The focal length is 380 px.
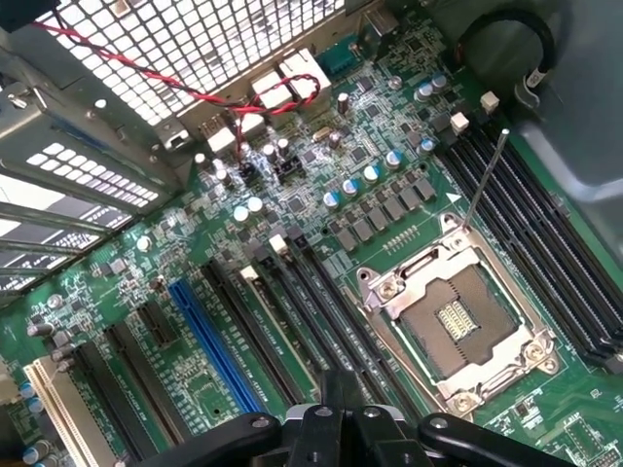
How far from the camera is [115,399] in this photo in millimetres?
199

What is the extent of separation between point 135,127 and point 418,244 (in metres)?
0.155

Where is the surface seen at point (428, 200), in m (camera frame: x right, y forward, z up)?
(0.066, 0.215, 0.021)

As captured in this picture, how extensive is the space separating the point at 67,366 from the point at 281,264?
0.404ft

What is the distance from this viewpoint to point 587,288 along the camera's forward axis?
203mm

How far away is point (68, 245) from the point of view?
19.8 cm

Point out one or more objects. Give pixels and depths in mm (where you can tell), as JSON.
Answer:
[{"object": "socket", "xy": [452, 321], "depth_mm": 207}, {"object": "red wire", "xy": [211, 97]}]

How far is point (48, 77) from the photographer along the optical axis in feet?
0.405

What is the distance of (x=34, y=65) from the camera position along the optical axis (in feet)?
0.385

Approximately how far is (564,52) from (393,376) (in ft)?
0.566

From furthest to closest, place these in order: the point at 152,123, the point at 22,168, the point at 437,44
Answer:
the point at 437,44, the point at 152,123, the point at 22,168

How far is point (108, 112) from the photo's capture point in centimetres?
15.5

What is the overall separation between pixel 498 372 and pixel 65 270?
244mm

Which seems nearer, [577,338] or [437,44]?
[577,338]

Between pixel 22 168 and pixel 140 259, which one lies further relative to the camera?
pixel 140 259

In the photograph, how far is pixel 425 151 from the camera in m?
0.211

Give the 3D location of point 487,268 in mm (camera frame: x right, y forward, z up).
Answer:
(95, 205, -16)

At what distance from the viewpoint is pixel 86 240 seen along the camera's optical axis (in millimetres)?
211
